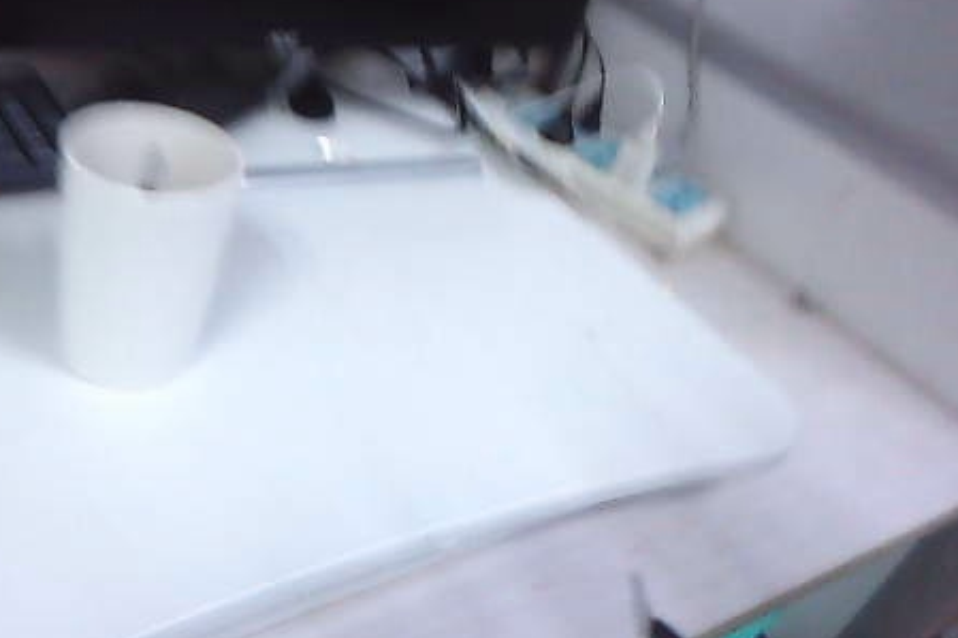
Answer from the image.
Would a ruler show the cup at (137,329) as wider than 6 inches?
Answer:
No
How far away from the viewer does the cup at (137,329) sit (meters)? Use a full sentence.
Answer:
Seen from the camera, the cup at (137,329) lies at a depth of 0.46 meters.
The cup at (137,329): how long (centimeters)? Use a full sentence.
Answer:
The actual length of the cup at (137,329) is close to 14 centimeters.
